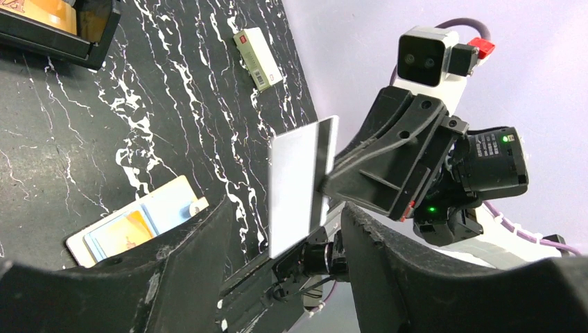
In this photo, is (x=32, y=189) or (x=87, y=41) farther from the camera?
(x=87, y=41)

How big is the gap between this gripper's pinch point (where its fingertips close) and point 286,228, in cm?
3.9

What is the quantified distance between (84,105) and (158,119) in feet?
0.29

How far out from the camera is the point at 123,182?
0.34 metres

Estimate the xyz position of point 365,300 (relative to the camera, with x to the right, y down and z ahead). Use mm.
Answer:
(26, 45, 103)

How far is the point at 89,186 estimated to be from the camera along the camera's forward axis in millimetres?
315

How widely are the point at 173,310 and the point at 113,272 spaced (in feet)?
0.08

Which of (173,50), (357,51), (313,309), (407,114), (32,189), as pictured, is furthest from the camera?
(357,51)

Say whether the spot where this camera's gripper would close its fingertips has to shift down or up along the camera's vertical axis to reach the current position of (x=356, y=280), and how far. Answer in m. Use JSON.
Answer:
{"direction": "down", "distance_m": 0.025}

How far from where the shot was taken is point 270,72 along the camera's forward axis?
0.59 metres

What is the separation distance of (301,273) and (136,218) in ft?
1.09

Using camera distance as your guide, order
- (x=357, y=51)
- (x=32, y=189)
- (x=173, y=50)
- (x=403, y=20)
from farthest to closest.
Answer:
(x=357, y=51)
(x=403, y=20)
(x=173, y=50)
(x=32, y=189)

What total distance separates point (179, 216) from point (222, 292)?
132 mm

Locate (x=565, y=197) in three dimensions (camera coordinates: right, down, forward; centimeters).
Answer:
(54.7, 5.5, 58.5)

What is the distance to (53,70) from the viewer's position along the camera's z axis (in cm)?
30.9

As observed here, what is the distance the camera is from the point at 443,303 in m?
0.05

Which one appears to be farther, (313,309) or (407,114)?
(313,309)

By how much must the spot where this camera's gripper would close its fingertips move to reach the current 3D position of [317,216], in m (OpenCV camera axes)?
(0.022, 0.014, 0.057)

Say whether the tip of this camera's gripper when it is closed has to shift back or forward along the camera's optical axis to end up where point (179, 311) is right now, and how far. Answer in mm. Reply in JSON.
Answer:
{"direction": "back", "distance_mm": 67}

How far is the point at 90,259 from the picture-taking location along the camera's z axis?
11.62 inches

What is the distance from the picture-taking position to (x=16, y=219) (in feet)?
0.86

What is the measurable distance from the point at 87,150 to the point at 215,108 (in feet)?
0.70

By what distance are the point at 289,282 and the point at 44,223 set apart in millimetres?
382

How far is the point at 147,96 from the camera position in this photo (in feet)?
1.29

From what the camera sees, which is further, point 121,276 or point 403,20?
point 403,20

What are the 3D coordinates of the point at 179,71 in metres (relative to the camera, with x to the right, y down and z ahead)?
(-0.163, -0.146, 0.447)

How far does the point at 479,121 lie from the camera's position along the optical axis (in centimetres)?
63.0
